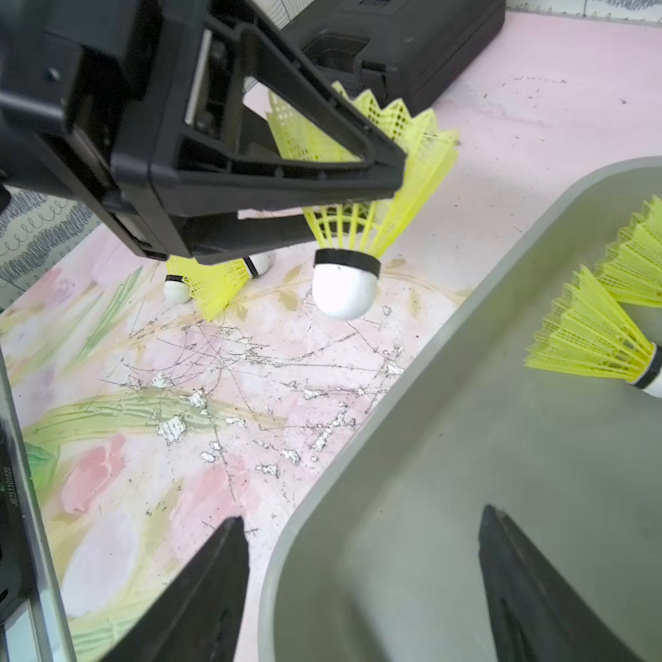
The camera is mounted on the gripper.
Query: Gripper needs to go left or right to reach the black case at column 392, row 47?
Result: right
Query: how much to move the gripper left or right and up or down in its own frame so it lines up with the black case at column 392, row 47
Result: right by 29 mm and up by 154 mm
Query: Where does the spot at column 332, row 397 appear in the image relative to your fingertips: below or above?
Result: above
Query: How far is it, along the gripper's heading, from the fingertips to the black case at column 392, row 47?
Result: 388 mm
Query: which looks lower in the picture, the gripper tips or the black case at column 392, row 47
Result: the gripper tips
